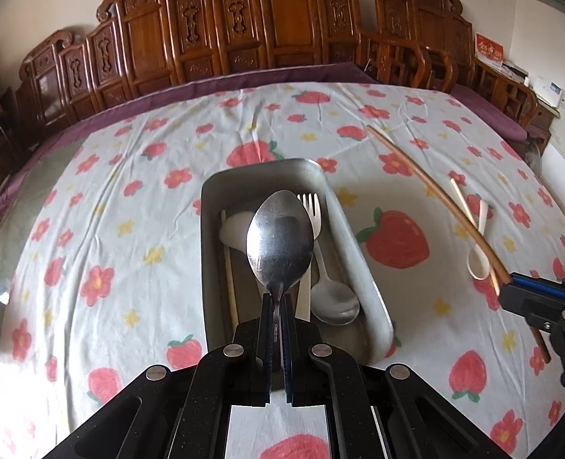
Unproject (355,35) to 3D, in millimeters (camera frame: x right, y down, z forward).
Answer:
(357, -944, 903)

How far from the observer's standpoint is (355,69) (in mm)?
935

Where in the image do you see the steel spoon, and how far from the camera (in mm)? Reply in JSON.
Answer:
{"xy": [279, 240], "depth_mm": 111}

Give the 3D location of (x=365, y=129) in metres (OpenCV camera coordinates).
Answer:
(0.143, -0.172, 0.388)

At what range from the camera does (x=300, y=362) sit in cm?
7.3

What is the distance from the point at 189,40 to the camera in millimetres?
853

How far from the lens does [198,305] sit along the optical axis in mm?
213

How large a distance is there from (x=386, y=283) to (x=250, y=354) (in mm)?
177

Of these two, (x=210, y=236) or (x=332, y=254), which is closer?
(x=210, y=236)

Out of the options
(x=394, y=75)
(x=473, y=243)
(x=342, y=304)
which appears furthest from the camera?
(x=394, y=75)

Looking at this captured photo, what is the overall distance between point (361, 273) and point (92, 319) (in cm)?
27.3

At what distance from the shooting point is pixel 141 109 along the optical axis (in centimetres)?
81.7

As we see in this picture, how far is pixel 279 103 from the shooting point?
46.2 cm

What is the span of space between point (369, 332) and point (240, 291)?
0.384ft

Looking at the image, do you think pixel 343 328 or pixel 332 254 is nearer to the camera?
pixel 343 328

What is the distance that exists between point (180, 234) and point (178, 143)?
0.214 meters

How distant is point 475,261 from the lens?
0.222 m

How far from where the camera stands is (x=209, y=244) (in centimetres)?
21.1

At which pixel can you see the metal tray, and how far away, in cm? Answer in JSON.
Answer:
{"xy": [375, 288], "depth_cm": 16.0}
